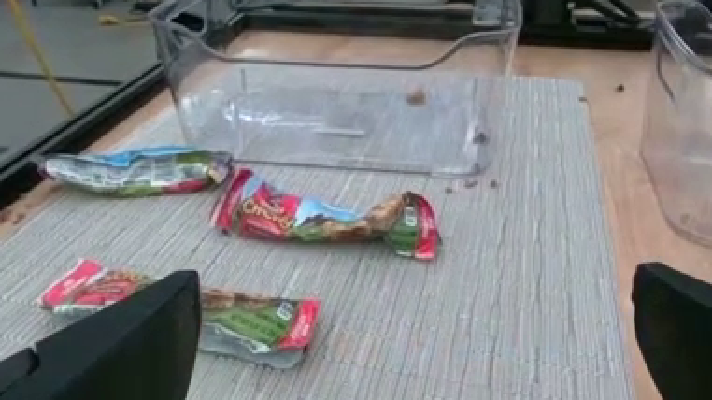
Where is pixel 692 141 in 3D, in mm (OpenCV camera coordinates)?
(196, -34, 349)

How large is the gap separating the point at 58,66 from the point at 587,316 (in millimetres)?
3554

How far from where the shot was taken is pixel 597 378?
27.7cm

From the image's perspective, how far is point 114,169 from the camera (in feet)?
1.358

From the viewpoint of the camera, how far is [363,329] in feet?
1.001

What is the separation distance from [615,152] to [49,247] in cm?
40.3

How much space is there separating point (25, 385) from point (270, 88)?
0.391 meters

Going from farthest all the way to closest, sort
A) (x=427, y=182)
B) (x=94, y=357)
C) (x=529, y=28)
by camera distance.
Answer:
(x=529, y=28) → (x=427, y=182) → (x=94, y=357)

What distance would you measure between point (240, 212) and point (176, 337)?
276 millimetres

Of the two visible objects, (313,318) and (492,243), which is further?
(492,243)

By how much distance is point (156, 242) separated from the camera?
37.0cm

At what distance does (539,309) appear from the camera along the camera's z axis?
0.316 metres

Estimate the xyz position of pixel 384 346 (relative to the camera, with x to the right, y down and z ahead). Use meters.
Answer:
(0.014, 0.071, 0.295)

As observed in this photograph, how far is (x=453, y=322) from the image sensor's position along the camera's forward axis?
309 mm

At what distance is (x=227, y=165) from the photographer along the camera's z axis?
0.420 metres

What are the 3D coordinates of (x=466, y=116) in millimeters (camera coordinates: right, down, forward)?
(83, -62, 452)

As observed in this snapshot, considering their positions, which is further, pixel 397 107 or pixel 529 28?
pixel 529 28

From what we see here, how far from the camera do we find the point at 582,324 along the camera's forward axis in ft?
1.005

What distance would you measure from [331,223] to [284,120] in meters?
0.127

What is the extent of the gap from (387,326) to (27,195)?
0.276m

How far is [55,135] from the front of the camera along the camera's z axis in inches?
18.42

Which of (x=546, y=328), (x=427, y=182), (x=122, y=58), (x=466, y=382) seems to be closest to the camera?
(x=466, y=382)

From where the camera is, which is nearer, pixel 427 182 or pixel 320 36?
pixel 427 182
